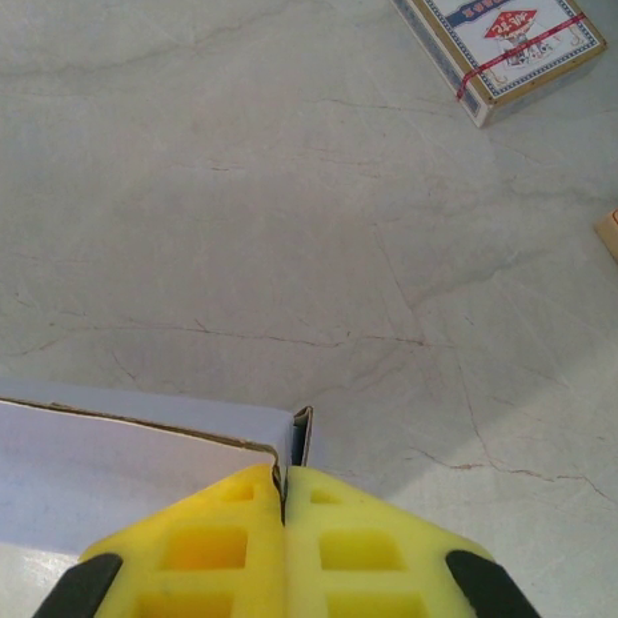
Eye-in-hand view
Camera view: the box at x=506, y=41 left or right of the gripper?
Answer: Right.
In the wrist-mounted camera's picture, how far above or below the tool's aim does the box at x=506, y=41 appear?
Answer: Up 0.074 m.
